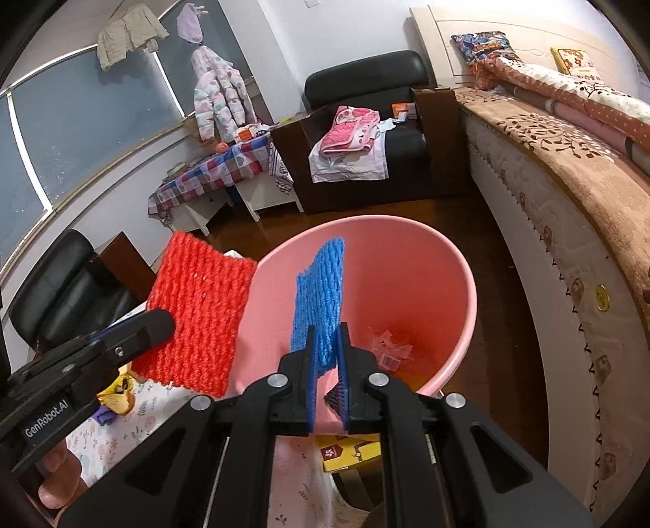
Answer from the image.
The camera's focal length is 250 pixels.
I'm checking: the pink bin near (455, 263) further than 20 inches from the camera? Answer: no
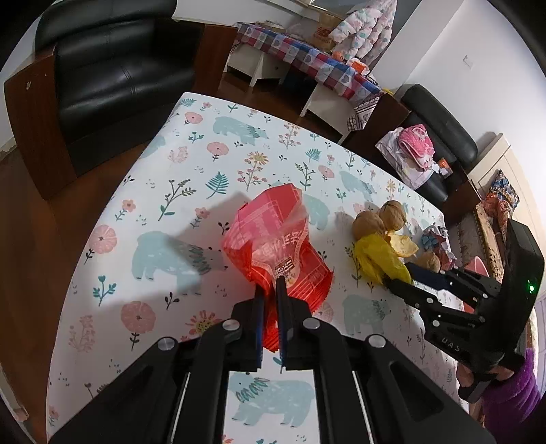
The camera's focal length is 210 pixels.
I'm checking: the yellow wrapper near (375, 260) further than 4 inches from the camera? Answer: yes
